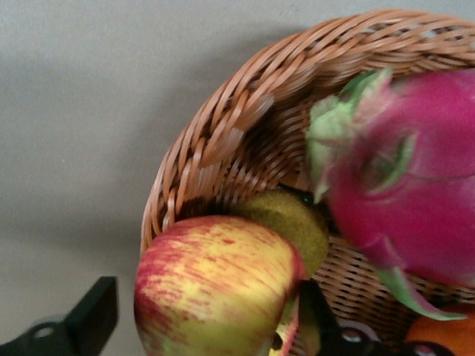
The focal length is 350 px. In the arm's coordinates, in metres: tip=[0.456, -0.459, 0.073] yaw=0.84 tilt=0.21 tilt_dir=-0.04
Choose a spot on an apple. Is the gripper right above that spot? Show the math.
Apple: at (220, 276)
Going straight down, the gripper lands at: (198, 232)
Error right in the image ≈ 0.003 m
Error up in the image ≈ 0.035 m (measured parallel to the ground, though from here the point appears below the landing spot)
Image right, in the arm's axes = (cos(yaw), sin(yaw)) = (cos(0.84), sin(0.84)) = (0.667, 0.745)
Image up, in the arm's axes = (-sin(yaw), cos(yaw)) = (-0.745, 0.667)
Move = error right × image right + error up × image up = 0.003 × (0.667, 0.745) + 0.035 × (-0.745, 0.667) = (-0.024, 0.026) m
New position = tip + move = (0.456, -0.459) + (-0.024, 0.026) = (0.432, -0.433) m
Length of the move = √((-0.024)² + 0.026²) = 0.035 m
Lined up (within 0.02 m)? 0.035 ≥ 0.02, so no
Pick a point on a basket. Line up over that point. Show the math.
Basket: at (256, 160)
Going straight down, the gripper lands at: (198, 232)
Error right in the image ≈ 0.035 m
Error up in the image ≈ 0.055 m
Image right, in the arm's axes = (cos(yaw), sin(yaw)) = (cos(0.84), sin(0.84)) = (0.667, 0.745)
Image up, in the arm's axes = (-sin(yaw), cos(yaw)) = (-0.745, 0.667)
Move = error right × image right + error up × image up = 0.035 × (0.667, 0.745) + 0.055 × (-0.745, 0.667) = (-0.018, 0.063) m
New position = tip + move = (0.456, -0.459) + (-0.018, 0.063) = (0.438, -0.396) m
Length of the move = √((-0.018)² + 0.063²) = 0.066 m
Lined up before the move (within 0.02 m)? 0.066 ≥ 0.02, so no
